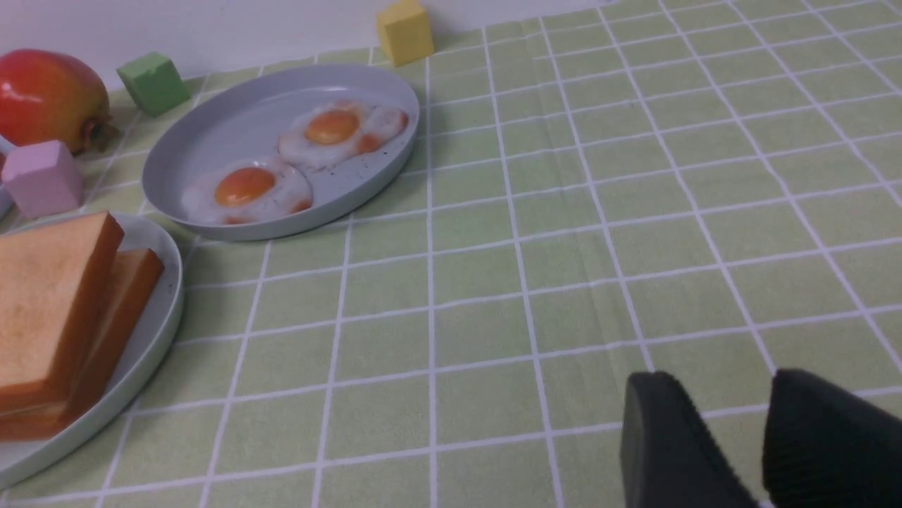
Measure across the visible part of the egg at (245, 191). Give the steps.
Physical span ≈ 8.2 cm
Edge pixels: (181, 200), (309, 184)
Span in the image = √((309 - 181)² + (200 - 184)²) = 129 px
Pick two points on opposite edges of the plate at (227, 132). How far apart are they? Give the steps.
Physical span ≈ 18.2 cm
Edge pixels: (146, 197), (418, 111)
Span in the image = √((418 - 146)² + (197 - 111)²) = 285 px
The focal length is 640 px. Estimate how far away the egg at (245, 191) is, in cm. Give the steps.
Distance = focal length × physical span / span in the image = 640 × 8.2 / 129 = 40.7 cm
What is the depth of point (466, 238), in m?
0.35
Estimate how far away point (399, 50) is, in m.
0.50
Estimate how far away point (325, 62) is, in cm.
53.7
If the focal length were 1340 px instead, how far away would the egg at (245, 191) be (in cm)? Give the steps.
Distance = focal length × physical span / span in the image = 1340 × 8.2 / 129 = 85.2 cm
